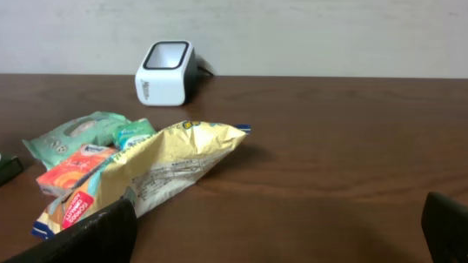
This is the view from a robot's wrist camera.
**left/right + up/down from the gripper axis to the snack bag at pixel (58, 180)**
left by 24.2 cm / down by 12.2 cm

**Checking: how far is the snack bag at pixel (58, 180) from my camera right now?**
approximately 31.4 cm

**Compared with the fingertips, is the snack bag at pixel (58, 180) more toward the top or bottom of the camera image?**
top

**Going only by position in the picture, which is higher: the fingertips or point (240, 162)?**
point (240, 162)

